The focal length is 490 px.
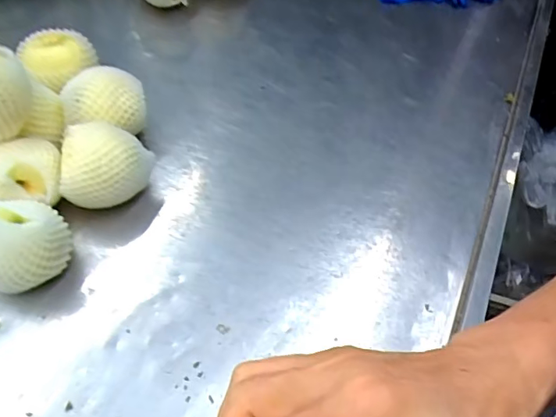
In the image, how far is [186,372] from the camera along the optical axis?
449 mm

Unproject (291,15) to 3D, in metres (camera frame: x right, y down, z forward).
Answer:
(0.025, -0.350, 0.885)

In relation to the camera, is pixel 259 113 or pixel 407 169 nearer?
pixel 407 169

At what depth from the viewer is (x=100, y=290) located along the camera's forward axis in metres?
0.50

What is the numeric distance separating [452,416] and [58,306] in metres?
0.41

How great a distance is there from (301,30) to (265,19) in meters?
0.07

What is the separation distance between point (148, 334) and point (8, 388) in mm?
126

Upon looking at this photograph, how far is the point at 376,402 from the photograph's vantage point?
180 millimetres

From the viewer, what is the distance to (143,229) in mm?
556

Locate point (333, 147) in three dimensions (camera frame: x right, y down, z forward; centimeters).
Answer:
(7.4, -8.2, 65.9)

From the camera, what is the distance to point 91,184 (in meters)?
0.51

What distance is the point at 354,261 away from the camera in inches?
21.17

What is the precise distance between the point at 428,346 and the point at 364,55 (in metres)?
0.51

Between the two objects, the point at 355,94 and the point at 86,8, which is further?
the point at 86,8

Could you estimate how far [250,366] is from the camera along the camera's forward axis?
0.22 meters

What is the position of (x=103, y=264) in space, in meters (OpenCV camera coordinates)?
(-0.186, 0.060, 0.521)

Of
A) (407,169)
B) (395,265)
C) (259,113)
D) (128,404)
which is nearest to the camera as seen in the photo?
(128,404)

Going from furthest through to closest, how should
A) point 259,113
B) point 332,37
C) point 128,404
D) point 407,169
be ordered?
point 332,37, point 259,113, point 407,169, point 128,404

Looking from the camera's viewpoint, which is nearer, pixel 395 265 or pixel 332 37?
pixel 395 265

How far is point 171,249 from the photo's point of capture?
536 mm

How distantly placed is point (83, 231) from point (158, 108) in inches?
8.70

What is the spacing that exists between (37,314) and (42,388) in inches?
3.07

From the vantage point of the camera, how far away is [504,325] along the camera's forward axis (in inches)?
9.50
